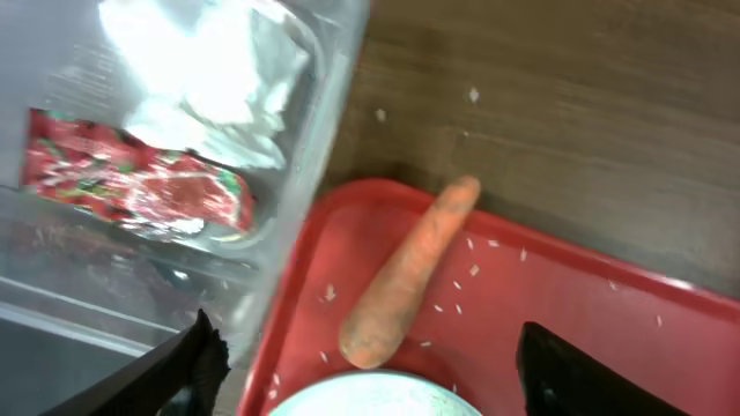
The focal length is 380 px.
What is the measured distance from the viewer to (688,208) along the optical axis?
253mm

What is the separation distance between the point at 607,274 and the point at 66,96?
366 mm

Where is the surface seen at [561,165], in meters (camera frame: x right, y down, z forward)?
(0.125, -0.029, 0.247)

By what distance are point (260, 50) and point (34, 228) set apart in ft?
0.60

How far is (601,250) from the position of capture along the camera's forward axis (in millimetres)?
253

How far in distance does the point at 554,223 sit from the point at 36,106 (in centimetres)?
33.6

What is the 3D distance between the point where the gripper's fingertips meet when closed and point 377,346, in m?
0.13

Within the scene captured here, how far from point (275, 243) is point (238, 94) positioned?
0.09 meters

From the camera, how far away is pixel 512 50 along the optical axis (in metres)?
0.24

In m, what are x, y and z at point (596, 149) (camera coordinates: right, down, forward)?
(0.148, -0.039, 0.246)

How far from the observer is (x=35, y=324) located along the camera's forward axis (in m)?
0.24

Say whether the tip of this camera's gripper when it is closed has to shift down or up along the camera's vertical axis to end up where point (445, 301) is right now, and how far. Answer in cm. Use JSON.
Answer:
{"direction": "down", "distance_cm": 2.8}

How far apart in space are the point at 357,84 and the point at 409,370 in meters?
0.19

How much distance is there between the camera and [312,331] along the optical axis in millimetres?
249

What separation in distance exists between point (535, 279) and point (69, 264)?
0.30 metres

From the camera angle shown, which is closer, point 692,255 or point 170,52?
point 170,52

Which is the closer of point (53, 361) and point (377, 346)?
point (377, 346)

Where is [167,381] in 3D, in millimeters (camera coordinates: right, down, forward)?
(-39, 33, 72)

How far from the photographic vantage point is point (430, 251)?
0.714 ft

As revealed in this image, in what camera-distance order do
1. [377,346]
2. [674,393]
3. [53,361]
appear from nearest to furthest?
[377,346] → [53,361] → [674,393]

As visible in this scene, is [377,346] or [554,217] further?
[554,217]

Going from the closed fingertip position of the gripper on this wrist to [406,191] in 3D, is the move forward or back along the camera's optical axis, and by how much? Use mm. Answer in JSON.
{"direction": "forward", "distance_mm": 134}

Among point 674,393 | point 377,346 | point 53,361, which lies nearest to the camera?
point 377,346

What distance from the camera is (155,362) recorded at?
0.231 feet

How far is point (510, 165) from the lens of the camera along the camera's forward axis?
0.24 metres

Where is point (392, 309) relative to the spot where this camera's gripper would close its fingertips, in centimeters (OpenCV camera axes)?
(1.3, 2.6, 12.7)

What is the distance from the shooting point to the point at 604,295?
0.834ft
